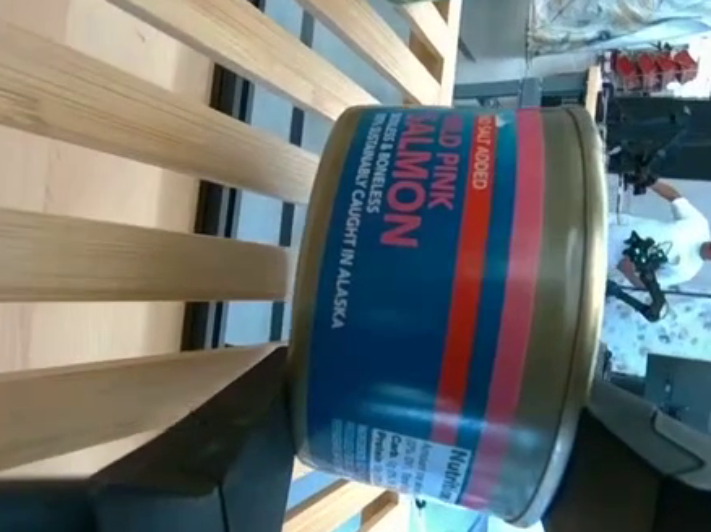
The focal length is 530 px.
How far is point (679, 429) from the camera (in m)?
0.068
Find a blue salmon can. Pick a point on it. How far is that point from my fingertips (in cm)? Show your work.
Where the fingertips would meet: at (390, 373), depth ≈ 10.9 cm
Blue salmon can: at (450, 300), depth ≈ 8.1 cm
Forward = object depth - fingertip depth = 8.1 - 10.9 = -2.8 cm
Right of the fingertips ≈ 0.6 cm
Down from the fingertips ≈ -1.6 cm
Distance = √(forward² + right² + down²) = √((-2.8)² + 0.6² + (-1.6)²) = 3.3 cm
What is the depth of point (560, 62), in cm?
415.0
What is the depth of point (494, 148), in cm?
8.6
